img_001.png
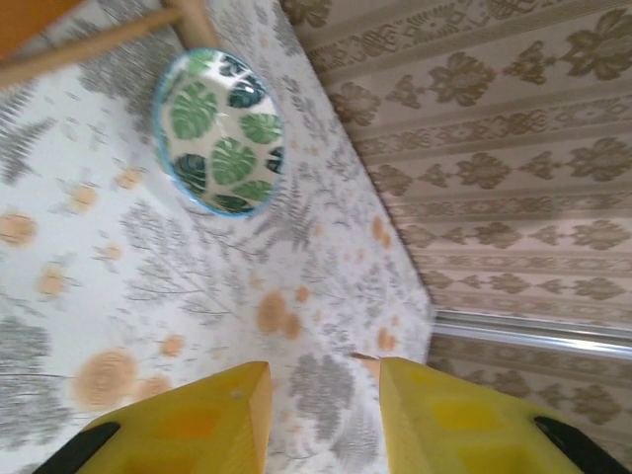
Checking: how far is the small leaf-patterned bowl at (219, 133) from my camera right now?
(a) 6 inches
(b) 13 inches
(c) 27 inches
b
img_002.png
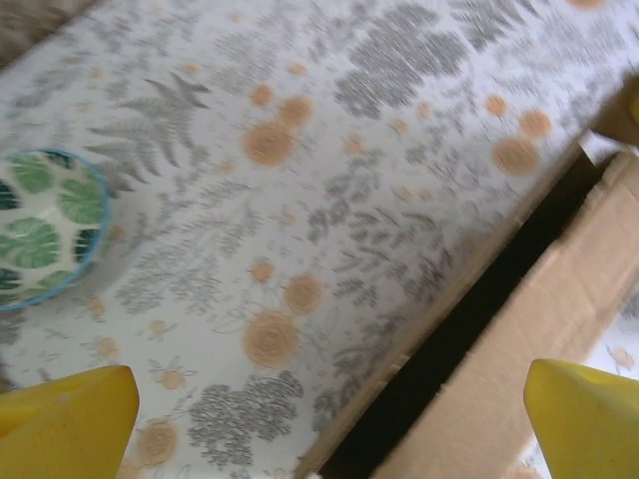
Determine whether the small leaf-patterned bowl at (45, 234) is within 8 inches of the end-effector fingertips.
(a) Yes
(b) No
b
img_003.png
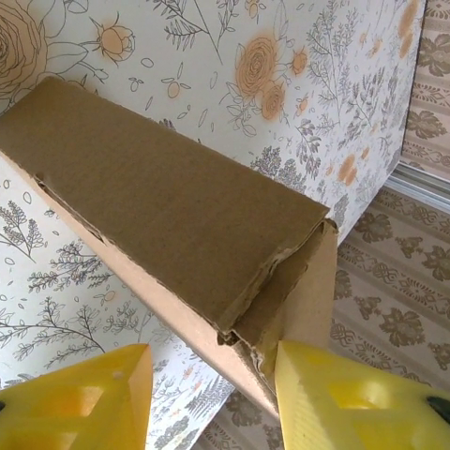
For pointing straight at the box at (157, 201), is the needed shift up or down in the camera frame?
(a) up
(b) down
a
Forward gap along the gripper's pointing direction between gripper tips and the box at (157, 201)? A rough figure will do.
1 inch
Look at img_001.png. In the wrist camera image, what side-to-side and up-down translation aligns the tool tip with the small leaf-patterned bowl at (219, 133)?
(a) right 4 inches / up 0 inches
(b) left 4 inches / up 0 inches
b
